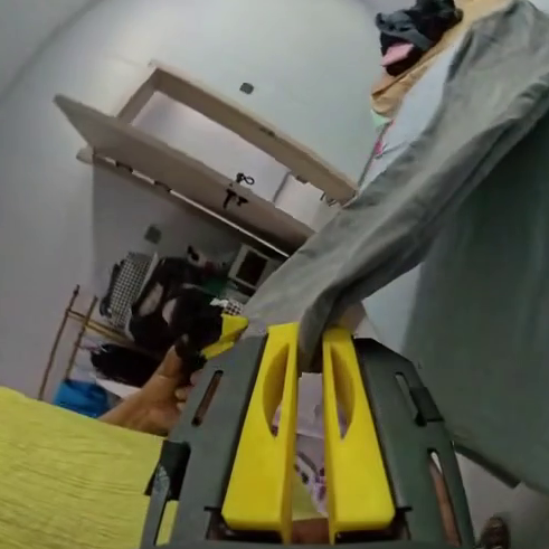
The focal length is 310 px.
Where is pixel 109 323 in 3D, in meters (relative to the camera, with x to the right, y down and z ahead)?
(-1.571, 0.400, 2.701)

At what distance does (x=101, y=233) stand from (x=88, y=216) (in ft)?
0.77

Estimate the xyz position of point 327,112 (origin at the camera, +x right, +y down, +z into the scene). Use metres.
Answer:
(0.657, -2.260, 4.015)

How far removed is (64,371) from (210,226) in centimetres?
216.1

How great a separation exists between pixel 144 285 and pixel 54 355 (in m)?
1.32

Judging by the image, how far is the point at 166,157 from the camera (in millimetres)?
2220

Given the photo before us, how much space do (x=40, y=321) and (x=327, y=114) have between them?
13.941 feet

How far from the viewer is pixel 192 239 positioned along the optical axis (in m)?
3.28

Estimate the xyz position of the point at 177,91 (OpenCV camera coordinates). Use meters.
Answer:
(-1.228, -2.292, 3.498)

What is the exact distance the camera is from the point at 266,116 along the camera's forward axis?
3.81 m

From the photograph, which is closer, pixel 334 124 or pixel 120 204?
pixel 120 204

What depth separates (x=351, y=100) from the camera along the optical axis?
13.340ft

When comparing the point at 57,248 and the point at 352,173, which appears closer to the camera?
the point at 57,248

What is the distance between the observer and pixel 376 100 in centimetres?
306.2

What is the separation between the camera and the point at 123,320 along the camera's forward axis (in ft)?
8.53

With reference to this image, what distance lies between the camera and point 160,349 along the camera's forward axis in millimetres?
2604

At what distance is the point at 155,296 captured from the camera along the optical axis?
2624mm

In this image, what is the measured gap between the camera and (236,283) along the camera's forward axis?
119.50 inches

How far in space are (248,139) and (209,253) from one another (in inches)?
72.81

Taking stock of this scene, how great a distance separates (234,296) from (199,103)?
2593mm

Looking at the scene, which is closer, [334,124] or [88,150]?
[88,150]
